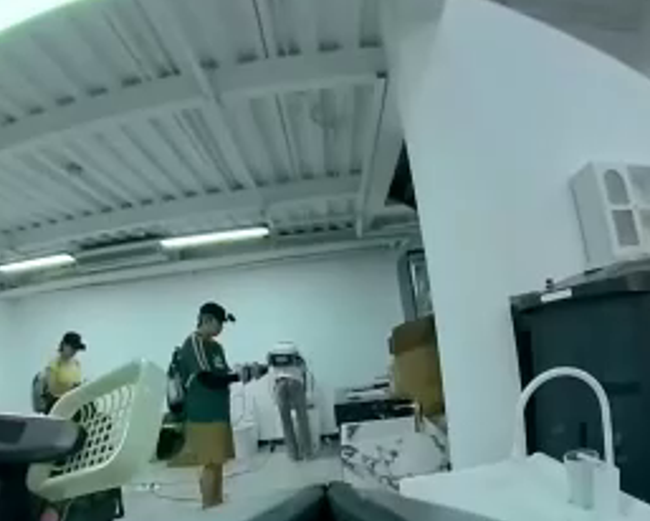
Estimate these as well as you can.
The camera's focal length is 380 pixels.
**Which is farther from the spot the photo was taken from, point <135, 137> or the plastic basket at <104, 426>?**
point <135, 137>

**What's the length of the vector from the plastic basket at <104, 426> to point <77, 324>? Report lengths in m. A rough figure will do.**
4.76 metres

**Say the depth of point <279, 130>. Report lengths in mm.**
2832 millimetres

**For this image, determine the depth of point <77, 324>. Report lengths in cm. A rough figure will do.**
404 centimetres

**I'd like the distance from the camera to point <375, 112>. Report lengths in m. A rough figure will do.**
2.44 metres

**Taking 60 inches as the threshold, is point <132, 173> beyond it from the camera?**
yep

